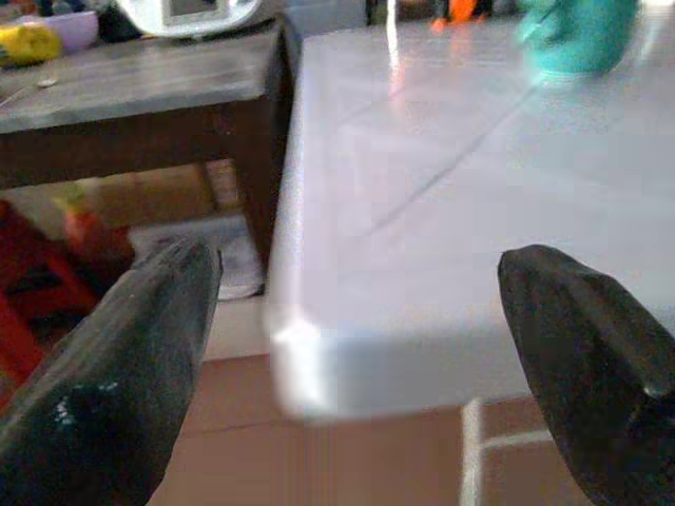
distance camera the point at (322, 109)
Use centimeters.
Approximately 35.6 centimeters.
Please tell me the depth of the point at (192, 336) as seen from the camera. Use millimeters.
Approximately 82 millimeters.
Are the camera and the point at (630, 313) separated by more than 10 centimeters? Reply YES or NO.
NO.
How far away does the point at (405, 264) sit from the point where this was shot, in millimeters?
Approximately 165 millimeters.
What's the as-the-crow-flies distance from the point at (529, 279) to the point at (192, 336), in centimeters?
Approximately 6.9 centimeters.
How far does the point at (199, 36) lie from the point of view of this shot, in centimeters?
Approximately 81.6 centimeters.
